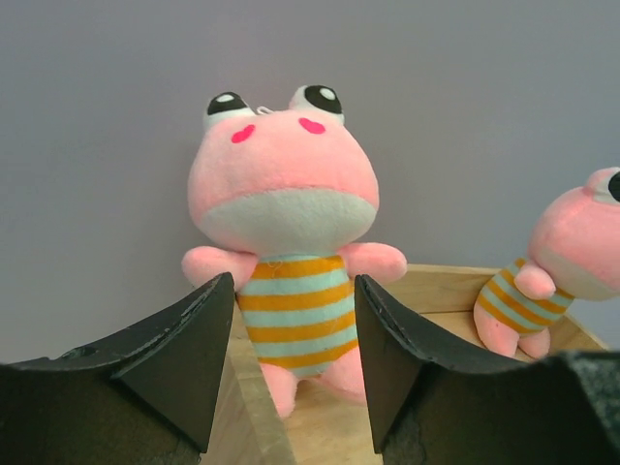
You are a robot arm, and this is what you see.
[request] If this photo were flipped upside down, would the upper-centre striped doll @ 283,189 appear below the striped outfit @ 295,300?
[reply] Yes
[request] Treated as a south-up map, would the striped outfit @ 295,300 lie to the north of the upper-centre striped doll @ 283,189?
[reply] Yes
